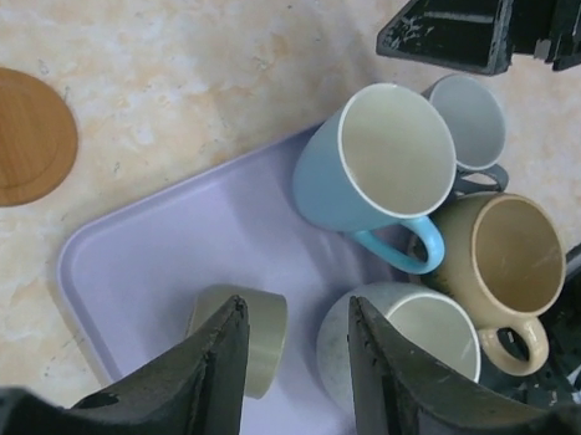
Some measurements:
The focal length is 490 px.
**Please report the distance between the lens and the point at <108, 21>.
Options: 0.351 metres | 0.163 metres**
0.351 metres

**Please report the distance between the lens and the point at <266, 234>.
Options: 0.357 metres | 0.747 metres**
0.357 metres

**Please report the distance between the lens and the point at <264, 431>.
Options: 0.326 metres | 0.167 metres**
0.326 metres

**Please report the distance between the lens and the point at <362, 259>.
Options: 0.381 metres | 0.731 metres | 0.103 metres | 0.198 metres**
0.381 metres

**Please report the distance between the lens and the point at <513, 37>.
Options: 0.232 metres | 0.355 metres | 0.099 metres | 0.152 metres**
0.232 metres

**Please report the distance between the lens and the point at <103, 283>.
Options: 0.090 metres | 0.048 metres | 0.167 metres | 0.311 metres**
0.311 metres

